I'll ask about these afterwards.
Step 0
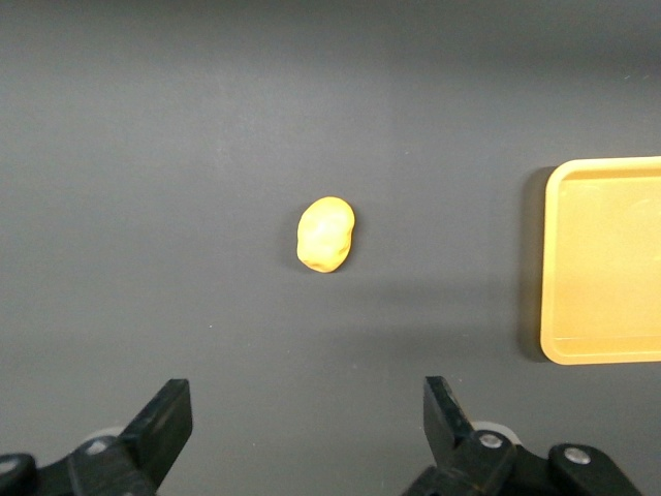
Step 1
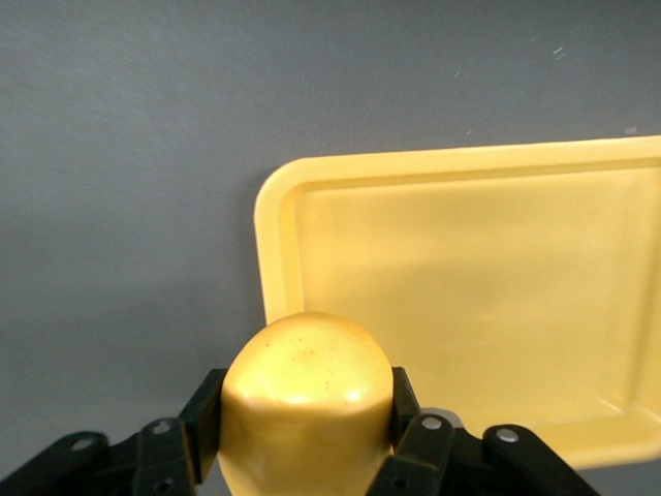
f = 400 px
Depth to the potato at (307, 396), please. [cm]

12.1 centimetres

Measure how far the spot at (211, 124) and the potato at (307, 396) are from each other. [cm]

20.0 centimetres

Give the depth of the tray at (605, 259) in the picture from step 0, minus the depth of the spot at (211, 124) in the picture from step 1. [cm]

26.6 centimetres

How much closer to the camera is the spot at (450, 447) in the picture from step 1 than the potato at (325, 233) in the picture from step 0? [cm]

36.6 centimetres

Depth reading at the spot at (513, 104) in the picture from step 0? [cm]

49.9 centimetres

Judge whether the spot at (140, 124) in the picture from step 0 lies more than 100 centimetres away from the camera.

No

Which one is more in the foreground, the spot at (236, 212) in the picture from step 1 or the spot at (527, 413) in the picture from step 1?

The spot at (236, 212) in the picture from step 1

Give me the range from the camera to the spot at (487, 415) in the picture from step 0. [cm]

55.8 centimetres

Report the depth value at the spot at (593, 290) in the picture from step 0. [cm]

53.0 centimetres

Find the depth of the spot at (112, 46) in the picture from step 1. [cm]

24.1 centimetres

